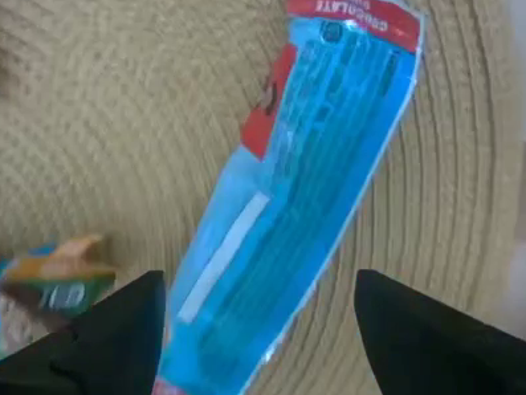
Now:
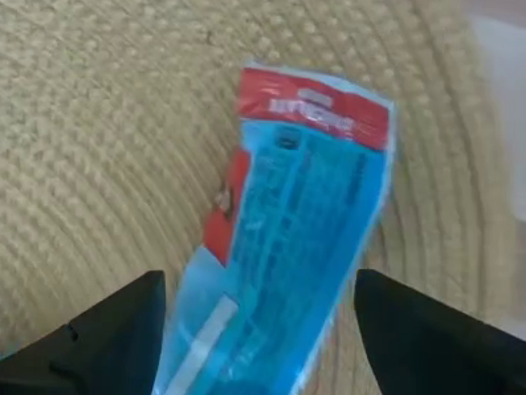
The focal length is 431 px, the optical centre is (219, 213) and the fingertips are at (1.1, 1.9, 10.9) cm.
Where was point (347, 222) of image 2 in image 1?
[379, 111]
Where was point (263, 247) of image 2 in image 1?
[300, 135]
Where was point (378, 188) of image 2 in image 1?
[407, 83]
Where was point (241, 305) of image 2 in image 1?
[274, 197]
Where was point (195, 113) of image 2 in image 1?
[243, 24]
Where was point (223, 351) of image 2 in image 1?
[253, 243]
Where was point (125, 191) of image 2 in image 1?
[171, 95]
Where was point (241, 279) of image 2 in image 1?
[277, 167]
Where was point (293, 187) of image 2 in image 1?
[333, 76]
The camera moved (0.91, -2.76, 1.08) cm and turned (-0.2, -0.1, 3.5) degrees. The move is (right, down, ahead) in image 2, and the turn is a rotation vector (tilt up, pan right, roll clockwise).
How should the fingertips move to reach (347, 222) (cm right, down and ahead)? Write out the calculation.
In image 1: (379, 111)
Lens distortion: small
Corrected for the turn = (379, 111) rotated by (0.2, 0.1, -3.5) degrees = (373, 100)
Parallax in y = 100 − 222 = -122 px
Pixels from centre = 100 − 213 = -113 px
Depth = (focal length × move down − pixels from centre × move ahead) ÷ parallax = (431 × (-2.76) − (-113) × 1.08) ÷ (-122) = (-1189.56 − (-122.04)) ÷ (-122) = -1067.52 ÷ (-122) = 8.8 cm
Right of the camera = (x − centre x) × depth ÷ focal length = (347 − 219) × 8.8 ÷ 431 = 2.6 cm
Down from the camera = (y − centre y) × depth ÷ focal length = (222 − 213) × 8.8 ÷ 431 = 0.2 cm
From the fingertips = (right, down, depth) − fingertips = (2.6, 0.2, 8.8) − (1.1, 1.9, 10.9) = (1.5, -1.7, -2.1) cm
If I closed now, would that point be between the fingertips? no
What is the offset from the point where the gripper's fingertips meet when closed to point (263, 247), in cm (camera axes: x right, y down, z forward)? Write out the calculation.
In image 1: (300, 135)
Lens distortion: small
Corrected for the turn = (300, 135) rotated by (0.2, 0.1, -3.5) degrees = (296, 129)
Parallax in y = 129 − 247 = -118 px
Pixels from centre = 129 − 213 = -84 px
Depth = (focal length × move down − pixels from centre × move ahead) ÷ parallax = (431 × (-2.76) − (-84) × 1.08) ÷ (-118) = (-1189.56 − (-90.72)) ÷ (-118) = -1098.84 ÷ (-118) = 9.3 cm
Right of the camera = (x − centre x) × depth ÷ focal length = (263 − 219) × 9.3 ÷ 431 = 0.9 cm
Down from the camera = (y − centre y) × depth ÷ focal length = (247 − 213) × 9.3 ÷ 431 = 0.7 cm
From the fingertips = (right, down, depth) − fingertips = (0.9, 0.7, 9.3) − (1.1, 1.9, 10.9) = (-0.2, -1.2, -1.6) cm
If I closed now, would that point be between the fingertips? maybe
